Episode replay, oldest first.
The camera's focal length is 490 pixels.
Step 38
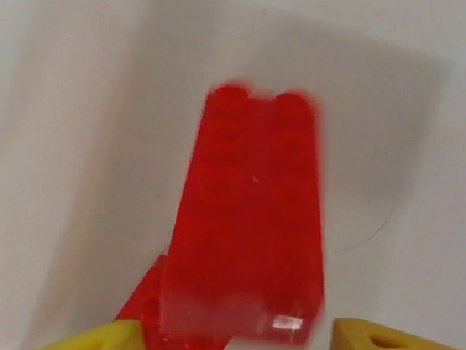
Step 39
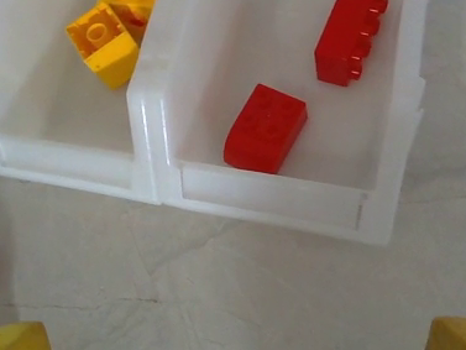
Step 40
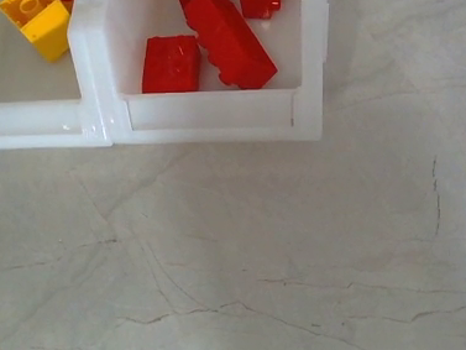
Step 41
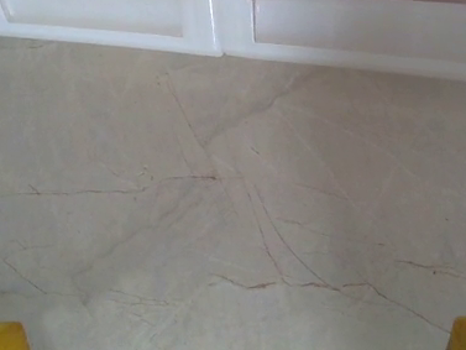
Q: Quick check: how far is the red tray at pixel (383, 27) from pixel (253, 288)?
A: 12 centimetres
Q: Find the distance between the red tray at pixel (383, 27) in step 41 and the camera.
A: 17 centimetres
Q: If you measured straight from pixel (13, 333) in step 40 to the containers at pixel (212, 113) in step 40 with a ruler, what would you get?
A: 17 centimetres
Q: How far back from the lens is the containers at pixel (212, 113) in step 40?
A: 26 centimetres
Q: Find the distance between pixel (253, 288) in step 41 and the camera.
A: 22 centimetres
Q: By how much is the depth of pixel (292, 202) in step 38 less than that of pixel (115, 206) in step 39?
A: 21 centimetres
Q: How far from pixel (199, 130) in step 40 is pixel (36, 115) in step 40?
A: 10 centimetres
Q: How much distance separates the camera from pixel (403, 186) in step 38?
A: 16 centimetres
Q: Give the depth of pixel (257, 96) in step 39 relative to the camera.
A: 27 centimetres
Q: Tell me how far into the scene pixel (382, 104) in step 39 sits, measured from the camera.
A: 28 centimetres
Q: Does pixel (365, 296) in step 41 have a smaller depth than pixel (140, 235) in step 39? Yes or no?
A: Yes
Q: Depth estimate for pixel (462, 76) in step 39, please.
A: 28 centimetres
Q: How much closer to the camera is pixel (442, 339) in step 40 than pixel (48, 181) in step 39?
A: 4 centimetres
